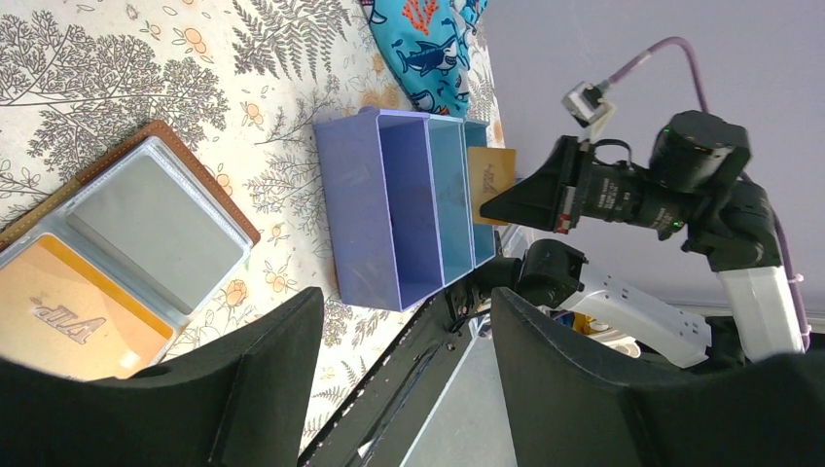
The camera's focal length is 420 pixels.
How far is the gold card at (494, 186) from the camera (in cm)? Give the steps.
Physical size ≈ 4.5 cm
Edges: (469, 185), (509, 187)
Apparent size = √((509 - 469)² + (187 - 185)²) = 40 px
Depth = focal length × physical size / apparent size = 420 × 4.5 / 40 = 47.2 cm
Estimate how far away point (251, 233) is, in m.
0.303
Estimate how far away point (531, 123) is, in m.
0.800
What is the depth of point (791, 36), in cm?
57.4
